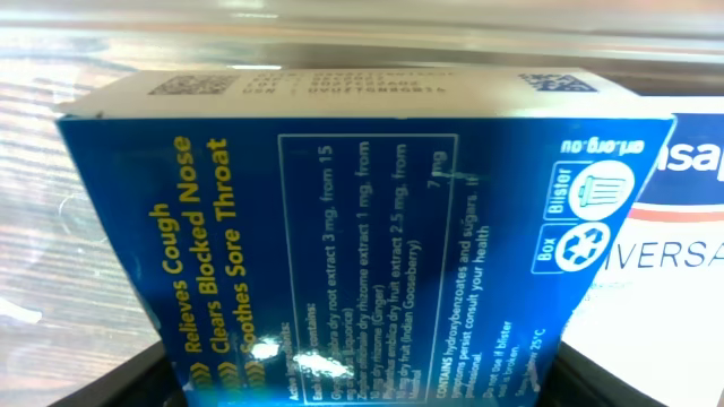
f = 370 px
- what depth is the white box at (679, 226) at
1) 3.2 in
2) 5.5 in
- 2
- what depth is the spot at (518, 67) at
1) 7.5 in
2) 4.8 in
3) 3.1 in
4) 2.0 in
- 2
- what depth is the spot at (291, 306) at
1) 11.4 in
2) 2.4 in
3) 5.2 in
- 2
